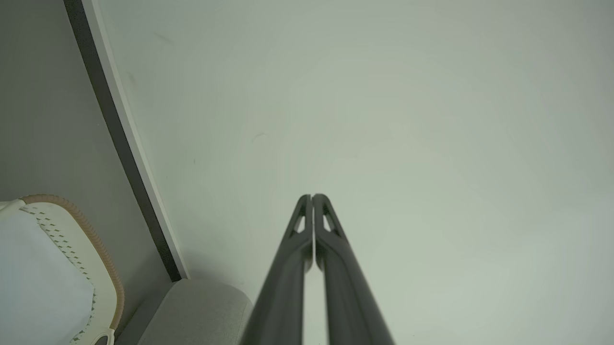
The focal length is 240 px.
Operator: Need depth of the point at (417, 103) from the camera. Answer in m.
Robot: Approximately 0.519 m
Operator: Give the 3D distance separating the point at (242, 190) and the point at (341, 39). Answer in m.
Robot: Approximately 0.435 m
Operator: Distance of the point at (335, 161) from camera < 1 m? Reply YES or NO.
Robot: YES
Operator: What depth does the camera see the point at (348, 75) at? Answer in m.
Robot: Approximately 0.495 m
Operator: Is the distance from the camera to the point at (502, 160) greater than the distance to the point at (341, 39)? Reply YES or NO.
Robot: YES
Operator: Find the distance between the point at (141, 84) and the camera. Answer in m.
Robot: Approximately 0.509 m
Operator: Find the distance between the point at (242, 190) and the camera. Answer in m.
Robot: Approximately 0.641 m
